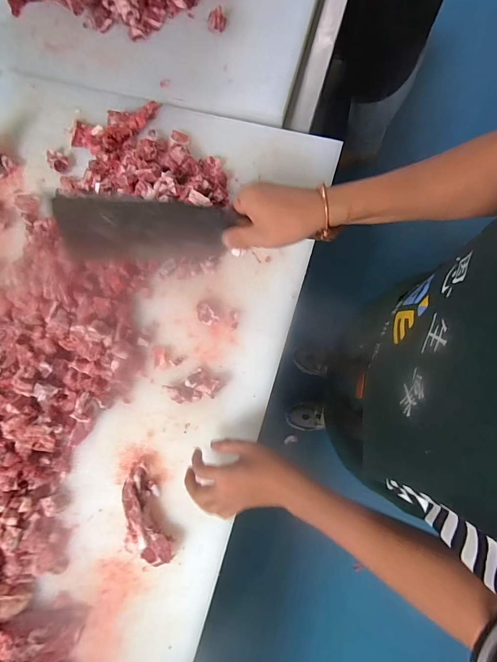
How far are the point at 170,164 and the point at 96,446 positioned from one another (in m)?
0.529

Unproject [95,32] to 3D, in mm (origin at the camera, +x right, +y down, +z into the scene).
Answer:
(-334, -649, 737)

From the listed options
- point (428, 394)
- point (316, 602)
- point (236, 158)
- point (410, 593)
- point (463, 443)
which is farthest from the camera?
point (316, 602)

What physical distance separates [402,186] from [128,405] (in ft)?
1.704

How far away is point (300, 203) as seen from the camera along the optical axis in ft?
1.263

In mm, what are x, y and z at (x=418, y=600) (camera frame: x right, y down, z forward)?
(167, 266, 327)

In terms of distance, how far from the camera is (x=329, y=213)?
1.256 feet

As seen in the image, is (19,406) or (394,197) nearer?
(394,197)

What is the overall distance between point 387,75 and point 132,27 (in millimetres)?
908

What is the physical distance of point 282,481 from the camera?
1.462ft

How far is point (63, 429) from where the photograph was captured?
555 mm

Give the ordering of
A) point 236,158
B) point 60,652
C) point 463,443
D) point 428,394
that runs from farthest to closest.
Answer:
point 236,158, point 60,652, point 428,394, point 463,443

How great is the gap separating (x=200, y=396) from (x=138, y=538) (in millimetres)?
230

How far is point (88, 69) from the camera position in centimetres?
73.0

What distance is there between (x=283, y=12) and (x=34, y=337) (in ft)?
2.941

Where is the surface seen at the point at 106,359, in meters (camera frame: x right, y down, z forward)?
(-0.244, 0.050, 0.574)

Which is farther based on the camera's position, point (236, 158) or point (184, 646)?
point (236, 158)

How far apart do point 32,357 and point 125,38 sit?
28.12 inches

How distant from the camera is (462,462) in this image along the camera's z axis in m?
0.211

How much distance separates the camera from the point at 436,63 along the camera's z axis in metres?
1.745

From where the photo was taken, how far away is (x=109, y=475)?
1.835ft

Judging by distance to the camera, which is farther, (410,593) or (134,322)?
(134,322)

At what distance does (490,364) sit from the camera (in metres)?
0.209
